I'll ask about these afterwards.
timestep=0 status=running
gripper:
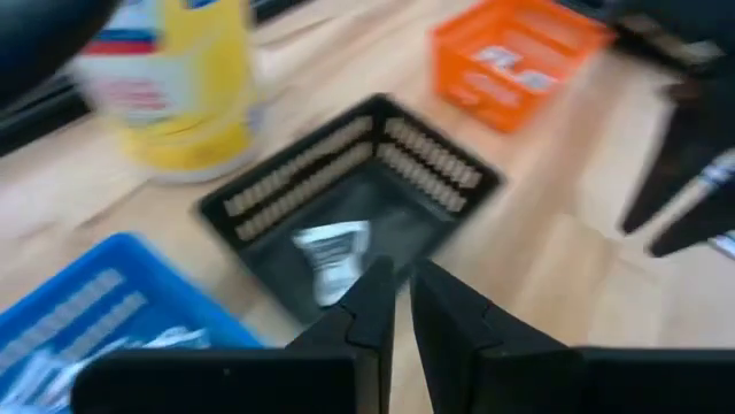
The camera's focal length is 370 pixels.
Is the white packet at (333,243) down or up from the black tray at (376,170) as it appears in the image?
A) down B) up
A)
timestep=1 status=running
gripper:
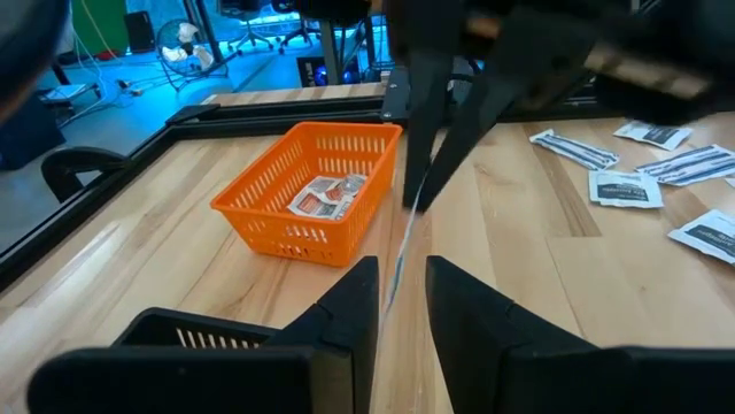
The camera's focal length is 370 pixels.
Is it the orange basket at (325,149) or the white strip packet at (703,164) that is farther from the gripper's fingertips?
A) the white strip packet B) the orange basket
A)
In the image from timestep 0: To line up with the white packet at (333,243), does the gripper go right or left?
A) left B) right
A)
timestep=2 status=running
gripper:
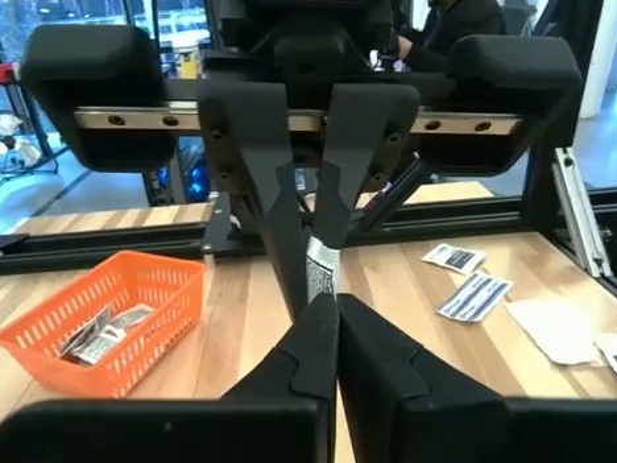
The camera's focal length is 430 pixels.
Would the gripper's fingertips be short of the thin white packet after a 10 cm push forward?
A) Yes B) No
A)
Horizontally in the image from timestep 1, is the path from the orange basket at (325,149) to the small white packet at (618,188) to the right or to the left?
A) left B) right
B)
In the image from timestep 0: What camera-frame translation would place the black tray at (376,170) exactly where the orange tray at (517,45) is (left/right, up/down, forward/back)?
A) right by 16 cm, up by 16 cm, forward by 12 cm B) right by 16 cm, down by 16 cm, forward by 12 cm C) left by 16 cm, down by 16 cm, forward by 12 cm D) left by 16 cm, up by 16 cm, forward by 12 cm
A)
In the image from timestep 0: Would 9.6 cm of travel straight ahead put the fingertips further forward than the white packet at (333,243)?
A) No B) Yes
A)
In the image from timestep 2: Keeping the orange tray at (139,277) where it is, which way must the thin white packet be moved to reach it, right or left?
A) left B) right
A)
